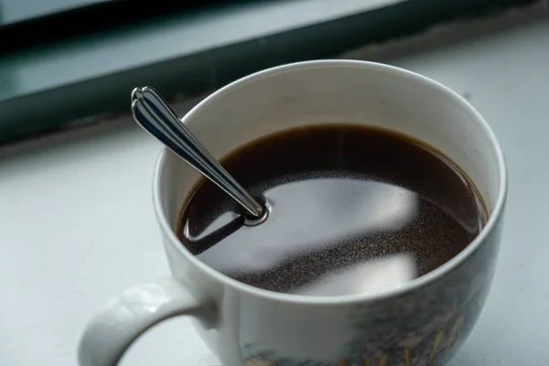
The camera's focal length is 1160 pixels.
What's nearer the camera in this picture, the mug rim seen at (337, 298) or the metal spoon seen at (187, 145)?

The mug rim.

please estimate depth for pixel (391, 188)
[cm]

35.1 cm.

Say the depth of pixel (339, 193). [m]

0.350 m.

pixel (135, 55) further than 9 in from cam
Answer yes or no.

Yes.

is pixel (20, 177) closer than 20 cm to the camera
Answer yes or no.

No.

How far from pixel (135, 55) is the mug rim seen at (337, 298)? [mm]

184 mm.

